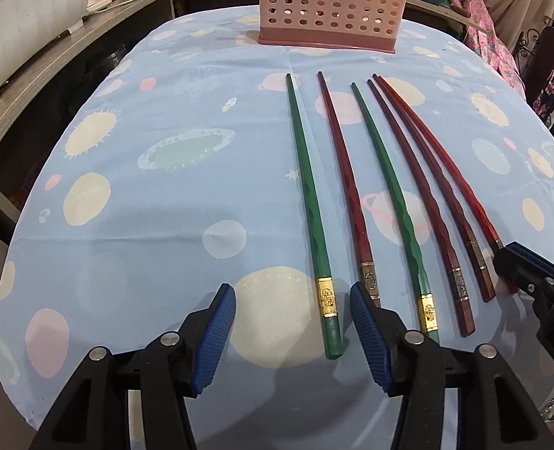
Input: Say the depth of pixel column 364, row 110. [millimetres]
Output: 197 mm, roughly.
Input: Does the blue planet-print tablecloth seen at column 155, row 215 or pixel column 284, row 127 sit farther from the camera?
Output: That's pixel column 284, row 127.
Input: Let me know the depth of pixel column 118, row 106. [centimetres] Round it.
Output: Approximately 21 cm.
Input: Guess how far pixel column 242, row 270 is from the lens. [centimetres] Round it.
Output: Approximately 13 cm.
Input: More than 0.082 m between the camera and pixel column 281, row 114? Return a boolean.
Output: true
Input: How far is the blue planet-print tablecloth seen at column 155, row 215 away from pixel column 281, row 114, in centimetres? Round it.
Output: Roughly 12 cm.
